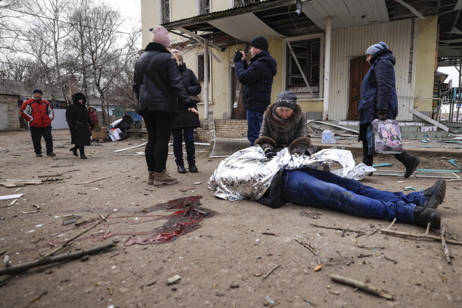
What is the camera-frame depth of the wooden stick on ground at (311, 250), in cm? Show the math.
Edge pixels: (296, 238), (321, 264)
Real size across the view ≈ 21.9 cm
Apparent size = √((321 − 296)² + (264 − 238)²) = 36 px
Focal length ≈ 260 px
Depth = focal length × real size / apparent size = 260 × 21.9 / 36 = 158.2 cm
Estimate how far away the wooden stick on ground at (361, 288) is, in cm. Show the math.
Edge pixels: (328, 275), (394, 297)
Real size across the view ≈ 32.8 cm
Apparent size = √((394 − 328)² + (297 − 275)²) = 70 px
Depth = focal length × real size / apparent size = 260 × 32.8 / 70 = 121.8 cm
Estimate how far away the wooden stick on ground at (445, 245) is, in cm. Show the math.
Edge pixels: (441, 227), (449, 264)
Real size across the view ≈ 22.1 cm
Apparent size = √((449 − 441)² + (264 − 227)²) = 38 px
Depth = focal length × real size / apparent size = 260 × 22.1 / 38 = 151.2 cm
